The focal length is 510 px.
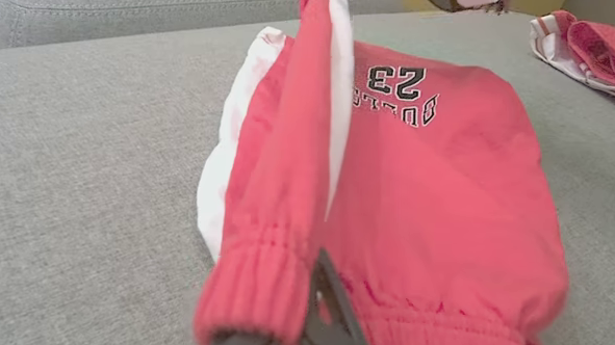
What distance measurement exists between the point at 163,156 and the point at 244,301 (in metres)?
0.172

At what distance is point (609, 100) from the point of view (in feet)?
1.408

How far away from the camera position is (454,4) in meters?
0.270

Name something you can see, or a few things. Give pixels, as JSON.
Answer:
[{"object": "red cloth", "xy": [441, 198]}]

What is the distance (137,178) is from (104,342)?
0.084 meters

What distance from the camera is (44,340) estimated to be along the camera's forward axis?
15.3 centimetres

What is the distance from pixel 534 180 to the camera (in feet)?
0.795

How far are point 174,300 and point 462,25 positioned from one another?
1.452ft

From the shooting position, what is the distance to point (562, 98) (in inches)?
15.87

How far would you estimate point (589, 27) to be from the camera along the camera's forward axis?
43.3 cm

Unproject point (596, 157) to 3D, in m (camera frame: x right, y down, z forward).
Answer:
(0.187, -0.009, 0.337)

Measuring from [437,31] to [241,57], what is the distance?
219 millimetres

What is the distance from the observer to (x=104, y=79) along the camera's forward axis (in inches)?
11.59

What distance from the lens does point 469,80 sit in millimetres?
306

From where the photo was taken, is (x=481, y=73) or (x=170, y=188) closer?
(x=170, y=188)

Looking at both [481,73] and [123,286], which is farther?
[481,73]

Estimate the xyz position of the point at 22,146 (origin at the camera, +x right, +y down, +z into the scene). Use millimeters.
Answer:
(-130, -12, 227)

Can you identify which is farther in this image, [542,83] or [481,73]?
[542,83]
